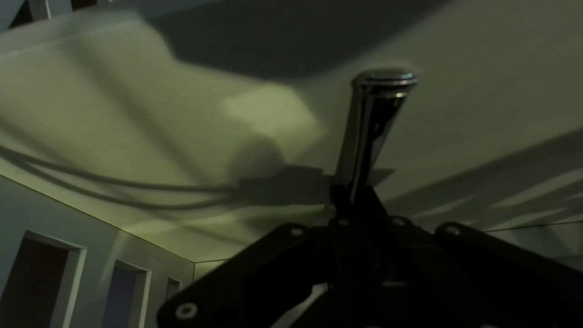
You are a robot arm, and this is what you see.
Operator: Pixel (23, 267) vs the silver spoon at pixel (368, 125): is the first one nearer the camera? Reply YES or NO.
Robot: NO
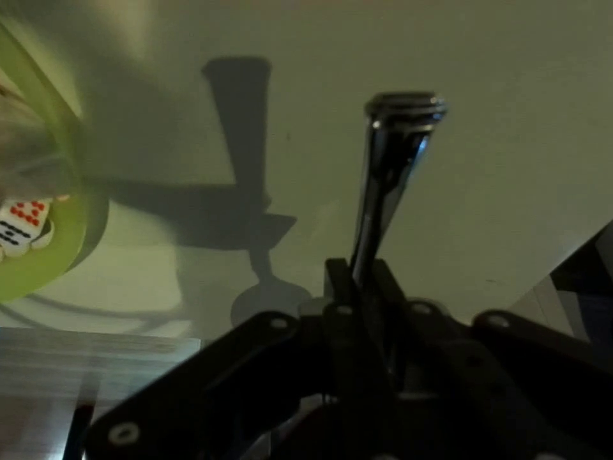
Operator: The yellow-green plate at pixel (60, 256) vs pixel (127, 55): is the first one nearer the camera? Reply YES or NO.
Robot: NO
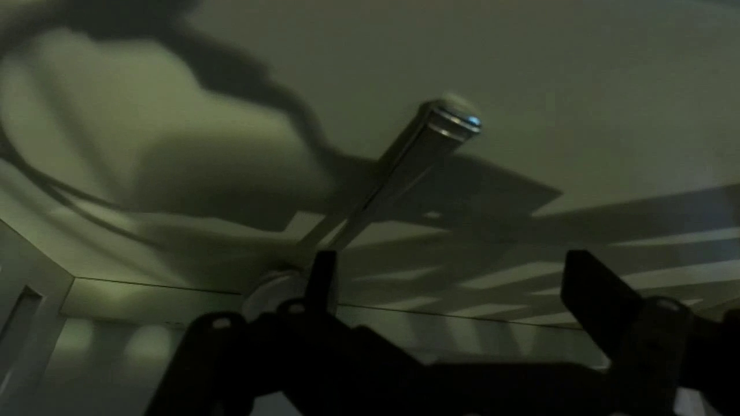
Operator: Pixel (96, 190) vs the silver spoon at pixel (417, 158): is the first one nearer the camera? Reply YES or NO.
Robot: NO
